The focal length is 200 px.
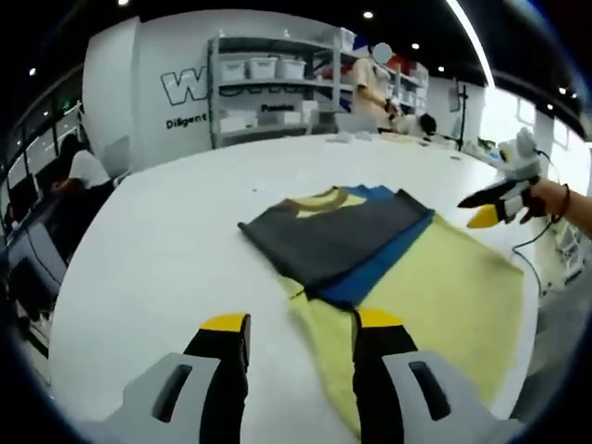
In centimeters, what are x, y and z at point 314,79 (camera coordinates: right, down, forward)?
(23.2, -225.1, 250.7)

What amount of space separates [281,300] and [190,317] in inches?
3.99

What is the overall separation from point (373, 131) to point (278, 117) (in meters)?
1.36

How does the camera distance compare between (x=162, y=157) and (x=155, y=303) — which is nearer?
(x=155, y=303)

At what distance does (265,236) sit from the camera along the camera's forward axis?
0.27 meters

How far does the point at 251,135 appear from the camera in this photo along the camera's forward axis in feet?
7.71

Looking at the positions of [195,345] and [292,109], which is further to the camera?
[292,109]

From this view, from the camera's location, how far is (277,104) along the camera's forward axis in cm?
244.5

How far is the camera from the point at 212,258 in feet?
0.79

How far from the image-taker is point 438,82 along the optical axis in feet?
10.54

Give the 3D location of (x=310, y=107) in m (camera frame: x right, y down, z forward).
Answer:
(0.126, -1.429, 2.173)

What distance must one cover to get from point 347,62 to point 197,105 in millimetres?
2263

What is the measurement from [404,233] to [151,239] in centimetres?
42.5

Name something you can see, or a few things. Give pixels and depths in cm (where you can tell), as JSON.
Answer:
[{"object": "thin cable", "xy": [521, 245]}, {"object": "white table", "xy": [158, 250], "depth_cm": 24.8}]

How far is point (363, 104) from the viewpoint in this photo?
4.465ft

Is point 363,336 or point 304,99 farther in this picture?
point 304,99

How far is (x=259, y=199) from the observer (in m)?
0.38

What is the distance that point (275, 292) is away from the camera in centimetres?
19.9
